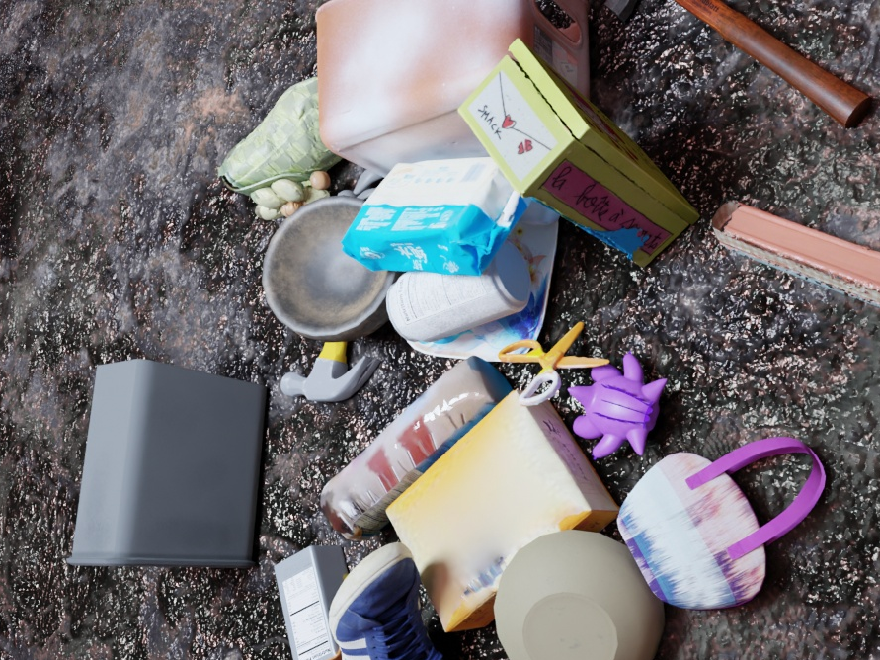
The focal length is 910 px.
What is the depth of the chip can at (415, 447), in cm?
93.7
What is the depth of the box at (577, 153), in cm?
80.1
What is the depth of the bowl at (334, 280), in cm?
100.2
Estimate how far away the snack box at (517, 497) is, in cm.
86.9
